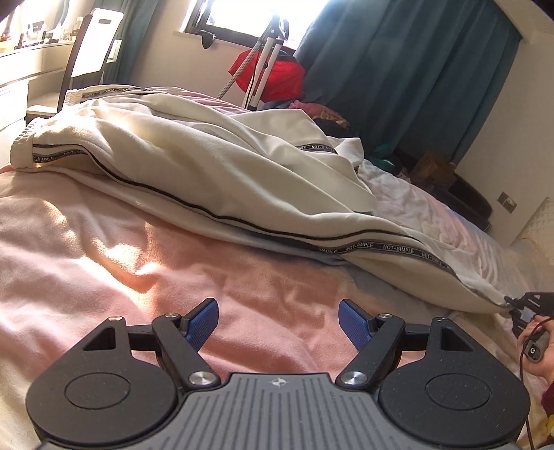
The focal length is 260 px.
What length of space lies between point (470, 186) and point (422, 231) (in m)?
1.468

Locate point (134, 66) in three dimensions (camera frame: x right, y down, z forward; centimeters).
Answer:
(-100.2, -120.1, 127.1)

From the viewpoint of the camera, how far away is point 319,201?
29.2 cm

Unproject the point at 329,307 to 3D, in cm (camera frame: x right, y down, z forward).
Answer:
(4.8, 6.6, 24.3)

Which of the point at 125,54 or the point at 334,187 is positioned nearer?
the point at 334,187

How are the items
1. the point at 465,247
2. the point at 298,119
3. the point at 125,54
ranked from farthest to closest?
the point at 125,54 → the point at 465,247 → the point at 298,119

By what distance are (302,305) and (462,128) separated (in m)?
2.183

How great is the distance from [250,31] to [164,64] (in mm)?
623

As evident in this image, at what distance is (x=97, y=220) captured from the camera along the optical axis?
7.65 inches

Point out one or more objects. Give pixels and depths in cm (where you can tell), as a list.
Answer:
- bright window (262,13)
- red garment (280,76): 115.5 cm
- white tripod (262,62): 94.8 cm

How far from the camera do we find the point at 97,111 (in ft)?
0.918

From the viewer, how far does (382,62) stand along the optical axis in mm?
1300

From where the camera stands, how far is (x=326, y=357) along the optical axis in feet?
0.659

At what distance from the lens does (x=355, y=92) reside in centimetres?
144.8

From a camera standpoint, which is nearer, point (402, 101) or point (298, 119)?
point (298, 119)

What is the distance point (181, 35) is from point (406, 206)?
168.4 centimetres

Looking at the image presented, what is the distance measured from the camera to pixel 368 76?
1.374m

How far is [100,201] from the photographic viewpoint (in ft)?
0.695
